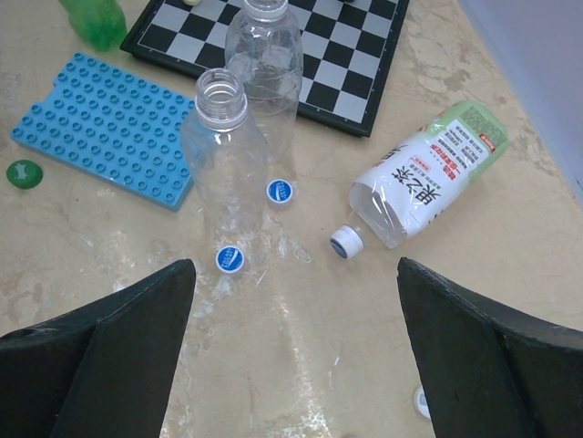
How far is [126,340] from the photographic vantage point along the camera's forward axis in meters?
0.09

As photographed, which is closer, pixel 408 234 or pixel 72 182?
pixel 408 234

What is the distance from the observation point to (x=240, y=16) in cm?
25.9

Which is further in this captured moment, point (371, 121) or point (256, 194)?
point (371, 121)

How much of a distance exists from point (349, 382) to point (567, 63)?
1.580ft

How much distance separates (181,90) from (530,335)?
447 mm

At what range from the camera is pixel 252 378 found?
34.6cm

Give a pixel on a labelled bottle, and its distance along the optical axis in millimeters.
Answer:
(428, 173), 357 millimeters

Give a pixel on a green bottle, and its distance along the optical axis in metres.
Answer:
[96,20], 0.400 metres

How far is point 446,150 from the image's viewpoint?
36.9 centimetres

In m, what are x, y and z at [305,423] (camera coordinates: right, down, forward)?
(0.007, 0.190, 0.339)

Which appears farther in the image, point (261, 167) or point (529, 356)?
point (261, 167)

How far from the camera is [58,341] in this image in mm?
67

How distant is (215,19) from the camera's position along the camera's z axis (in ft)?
1.47

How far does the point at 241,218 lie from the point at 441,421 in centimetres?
26.2

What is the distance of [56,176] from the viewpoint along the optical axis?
0.38 m

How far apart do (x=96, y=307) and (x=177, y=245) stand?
292mm

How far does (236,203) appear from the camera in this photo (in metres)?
0.30

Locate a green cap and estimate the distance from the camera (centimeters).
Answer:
(25, 172), 36.5 centimeters

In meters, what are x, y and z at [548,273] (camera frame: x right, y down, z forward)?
(0.300, 0.058, 0.425)
